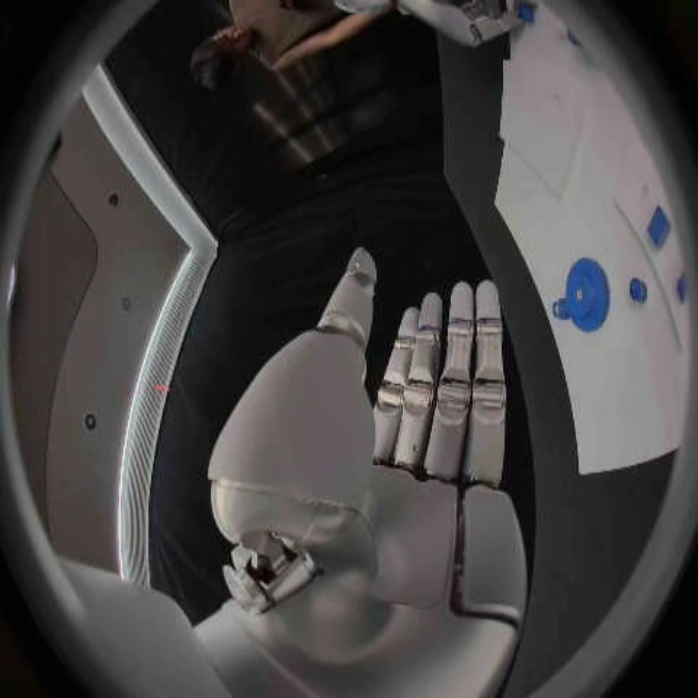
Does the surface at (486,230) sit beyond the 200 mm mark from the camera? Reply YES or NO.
YES
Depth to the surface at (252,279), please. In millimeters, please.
around 1016 mm
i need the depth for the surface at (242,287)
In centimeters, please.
around 102.7 cm
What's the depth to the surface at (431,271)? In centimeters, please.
around 67.4 cm
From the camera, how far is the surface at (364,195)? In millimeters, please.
around 957 mm
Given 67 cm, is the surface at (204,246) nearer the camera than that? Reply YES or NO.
NO
